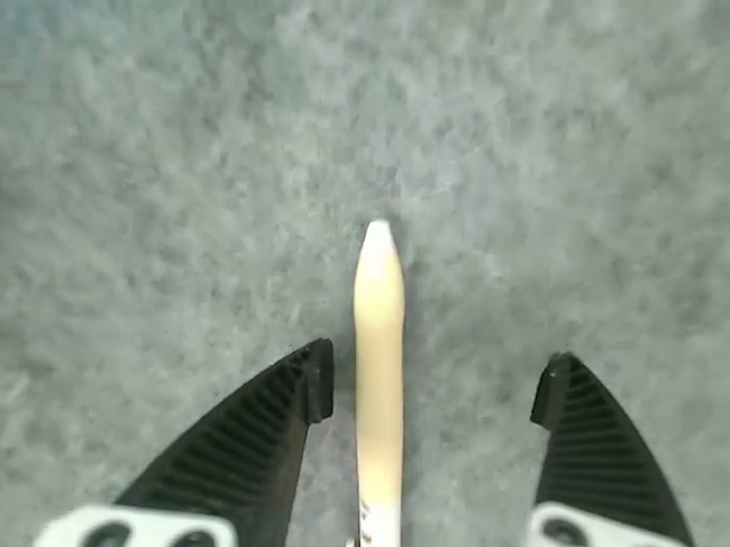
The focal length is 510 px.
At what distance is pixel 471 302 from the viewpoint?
120 millimetres

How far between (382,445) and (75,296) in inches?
3.05

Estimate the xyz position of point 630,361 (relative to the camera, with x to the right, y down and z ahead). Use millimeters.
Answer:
(62, 21, 126)

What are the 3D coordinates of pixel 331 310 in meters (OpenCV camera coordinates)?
(-0.011, 0.008, 0.119)

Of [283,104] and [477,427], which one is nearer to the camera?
[283,104]

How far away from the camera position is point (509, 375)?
126mm

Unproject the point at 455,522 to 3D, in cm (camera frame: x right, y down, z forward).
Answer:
(2.1, 6.7, 13.9)

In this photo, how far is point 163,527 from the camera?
0.07m

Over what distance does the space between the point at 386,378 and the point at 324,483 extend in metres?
0.04

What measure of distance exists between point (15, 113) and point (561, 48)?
11.2cm

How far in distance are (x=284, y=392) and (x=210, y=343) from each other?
2.8 centimetres

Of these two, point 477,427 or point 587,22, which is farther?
point 477,427

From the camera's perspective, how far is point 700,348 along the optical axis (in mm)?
126

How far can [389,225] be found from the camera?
11.4cm

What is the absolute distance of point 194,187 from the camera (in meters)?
0.11

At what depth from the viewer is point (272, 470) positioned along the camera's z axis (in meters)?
0.09

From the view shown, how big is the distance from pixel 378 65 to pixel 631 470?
0.09m

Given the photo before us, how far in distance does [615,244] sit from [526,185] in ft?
0.08

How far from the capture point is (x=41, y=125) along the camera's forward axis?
105mm

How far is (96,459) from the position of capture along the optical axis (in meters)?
0.13
